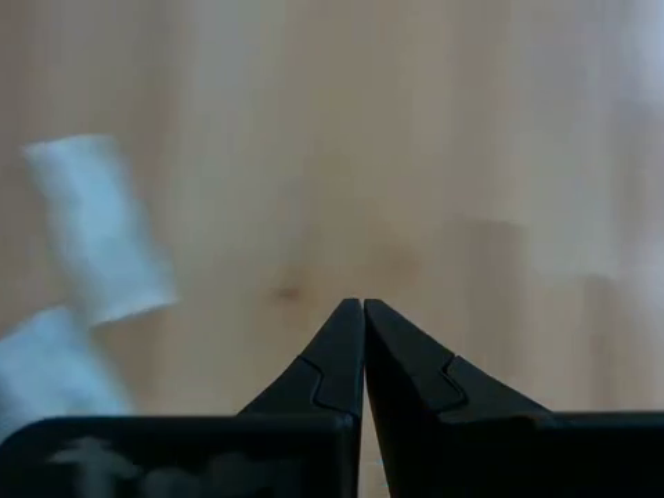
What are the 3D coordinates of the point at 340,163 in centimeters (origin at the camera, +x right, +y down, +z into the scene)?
(0.3, -3.1, 16.5)

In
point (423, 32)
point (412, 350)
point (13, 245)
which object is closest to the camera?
point (412, 350)

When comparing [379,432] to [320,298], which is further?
[320,298]

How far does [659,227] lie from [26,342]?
24.3 cm

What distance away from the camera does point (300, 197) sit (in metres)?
0.161

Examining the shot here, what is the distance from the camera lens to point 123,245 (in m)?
0.148

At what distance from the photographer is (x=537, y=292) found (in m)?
0.177

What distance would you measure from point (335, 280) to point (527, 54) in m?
0.122

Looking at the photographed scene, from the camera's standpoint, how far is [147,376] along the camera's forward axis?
5.81 inches

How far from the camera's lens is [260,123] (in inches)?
6.31

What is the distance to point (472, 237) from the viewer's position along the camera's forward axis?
0.569 ft

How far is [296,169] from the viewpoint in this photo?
0.162m

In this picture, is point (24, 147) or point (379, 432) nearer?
point (379, 432)

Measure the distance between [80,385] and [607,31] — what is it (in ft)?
0.808

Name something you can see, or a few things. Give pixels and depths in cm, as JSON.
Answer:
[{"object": "packets", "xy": [97, 227], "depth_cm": 14.7}]

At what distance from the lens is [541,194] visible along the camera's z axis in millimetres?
180

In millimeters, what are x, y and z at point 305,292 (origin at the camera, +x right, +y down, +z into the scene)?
(-9, 15, 160)

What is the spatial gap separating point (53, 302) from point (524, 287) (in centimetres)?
16.8
